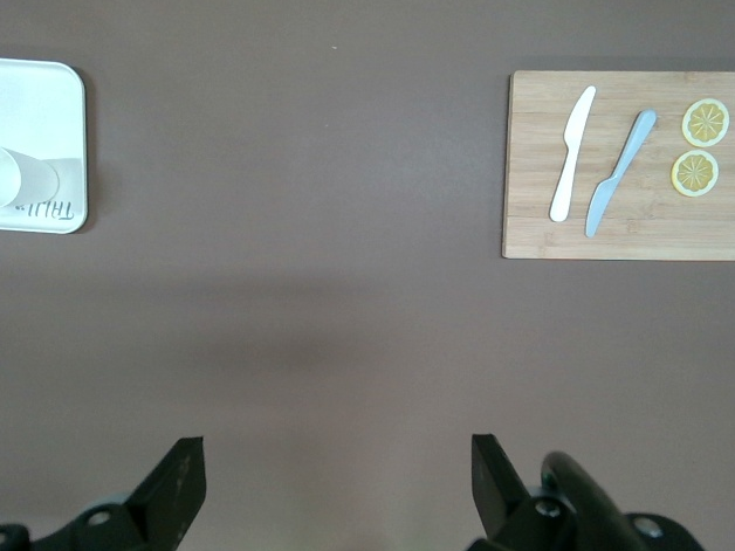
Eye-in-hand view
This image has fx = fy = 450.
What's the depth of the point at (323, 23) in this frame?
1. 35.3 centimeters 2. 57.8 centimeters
2
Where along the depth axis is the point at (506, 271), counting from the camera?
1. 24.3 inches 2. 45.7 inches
1
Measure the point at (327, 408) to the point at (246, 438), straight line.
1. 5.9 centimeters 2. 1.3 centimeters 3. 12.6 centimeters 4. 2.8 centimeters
3
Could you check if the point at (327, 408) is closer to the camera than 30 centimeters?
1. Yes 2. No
2
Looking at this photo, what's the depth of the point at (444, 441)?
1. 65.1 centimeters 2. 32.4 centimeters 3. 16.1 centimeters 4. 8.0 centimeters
1
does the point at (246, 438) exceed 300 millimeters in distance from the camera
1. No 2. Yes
2
